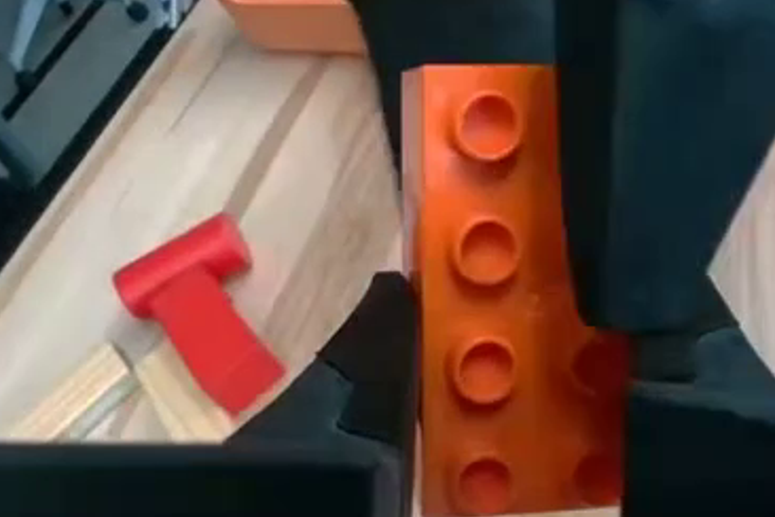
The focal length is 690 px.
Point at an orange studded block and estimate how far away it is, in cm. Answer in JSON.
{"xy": [505, 310], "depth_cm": 9.1}
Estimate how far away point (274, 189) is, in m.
0.376
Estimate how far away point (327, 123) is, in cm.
39.5
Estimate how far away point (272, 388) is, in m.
0.300
